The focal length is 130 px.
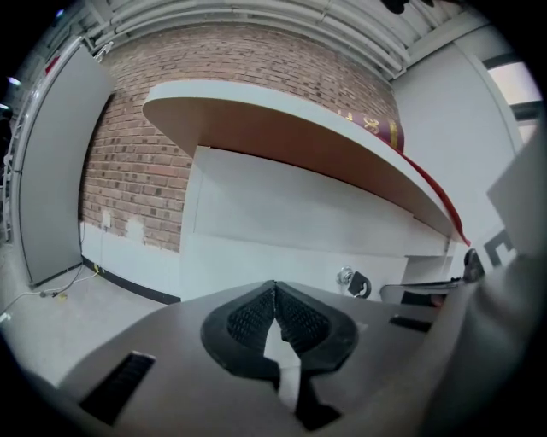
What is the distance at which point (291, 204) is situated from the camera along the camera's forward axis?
114 mm

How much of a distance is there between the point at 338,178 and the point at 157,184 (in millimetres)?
841

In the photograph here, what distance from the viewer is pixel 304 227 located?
119 millimetres

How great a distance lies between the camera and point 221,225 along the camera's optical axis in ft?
0.346

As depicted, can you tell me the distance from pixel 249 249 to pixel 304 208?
0.204ft

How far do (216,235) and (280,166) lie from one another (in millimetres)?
83

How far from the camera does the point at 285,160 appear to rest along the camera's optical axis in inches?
4.18

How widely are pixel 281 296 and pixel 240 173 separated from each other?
0.107 meters

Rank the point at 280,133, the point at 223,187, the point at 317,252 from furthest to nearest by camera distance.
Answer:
the point at 317,252, the point at 223,187, the point at 280,133

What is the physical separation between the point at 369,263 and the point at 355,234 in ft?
0.167

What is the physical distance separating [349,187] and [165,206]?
809mm

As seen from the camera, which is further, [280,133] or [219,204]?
[219,204]

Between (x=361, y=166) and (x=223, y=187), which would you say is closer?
(x=361, y=166)

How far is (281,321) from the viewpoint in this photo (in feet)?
0.305

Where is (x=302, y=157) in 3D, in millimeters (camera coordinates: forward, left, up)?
(93, -24, 47)

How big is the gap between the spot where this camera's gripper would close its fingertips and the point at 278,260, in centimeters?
1.6

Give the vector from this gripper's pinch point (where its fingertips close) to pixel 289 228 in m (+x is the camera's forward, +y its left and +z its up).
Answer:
(0.006, -0.007, 0.044)

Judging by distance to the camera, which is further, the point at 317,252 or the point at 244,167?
the point at 317,252

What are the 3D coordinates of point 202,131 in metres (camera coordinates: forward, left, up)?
(0.072, 0.048, 0.060)

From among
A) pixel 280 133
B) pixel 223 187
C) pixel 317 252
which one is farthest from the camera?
pixel 317 252

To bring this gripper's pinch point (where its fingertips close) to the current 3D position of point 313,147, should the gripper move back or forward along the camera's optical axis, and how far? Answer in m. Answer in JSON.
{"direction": "back", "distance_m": 0.035}

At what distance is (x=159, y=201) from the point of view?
1.884 ft

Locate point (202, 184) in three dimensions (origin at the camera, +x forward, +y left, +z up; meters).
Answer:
(0.099, 0.058, 0.028)

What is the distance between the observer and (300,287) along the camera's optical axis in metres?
0.096

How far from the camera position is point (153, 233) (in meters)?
0.582

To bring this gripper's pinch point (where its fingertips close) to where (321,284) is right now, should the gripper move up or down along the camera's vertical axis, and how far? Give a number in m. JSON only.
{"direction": "down", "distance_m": 0.025}

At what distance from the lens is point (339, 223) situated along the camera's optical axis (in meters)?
0.126
